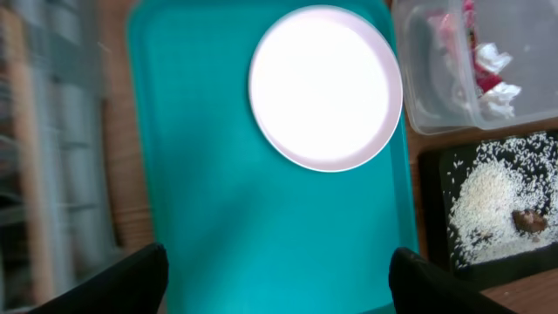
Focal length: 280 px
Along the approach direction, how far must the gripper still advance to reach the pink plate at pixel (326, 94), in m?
I'd say 0.263 meters.
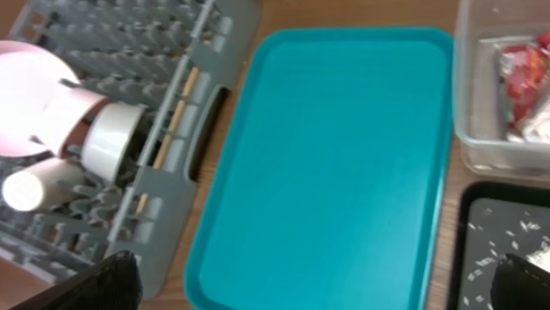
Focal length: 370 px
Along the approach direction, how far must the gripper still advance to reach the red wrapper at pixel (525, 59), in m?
I'd say 0.334 meters.
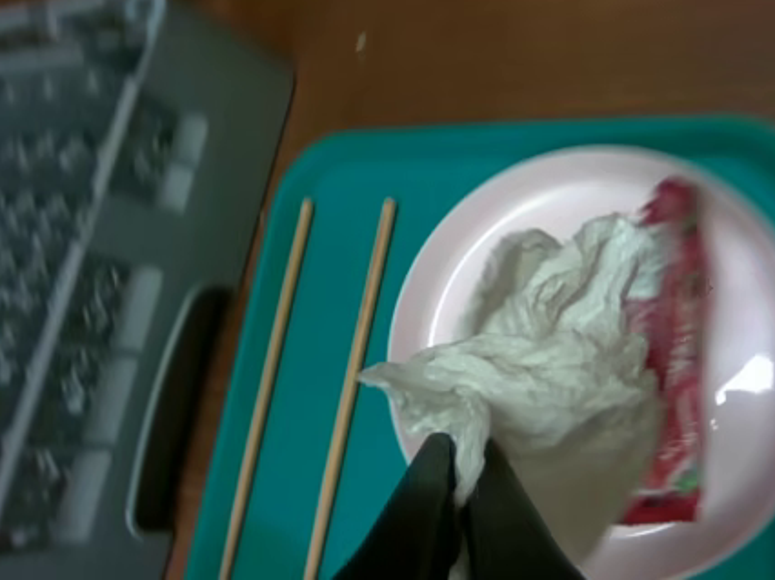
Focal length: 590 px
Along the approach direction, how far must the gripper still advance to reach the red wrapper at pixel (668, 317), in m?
I'd say 0.132 meters.
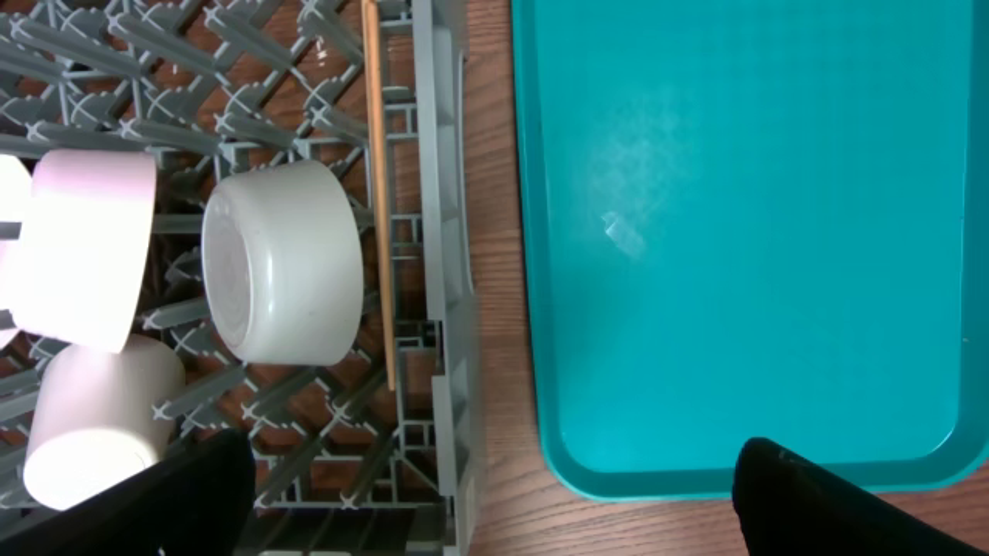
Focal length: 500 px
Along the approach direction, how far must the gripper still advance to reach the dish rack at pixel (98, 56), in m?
I'd say 0.263 meters.
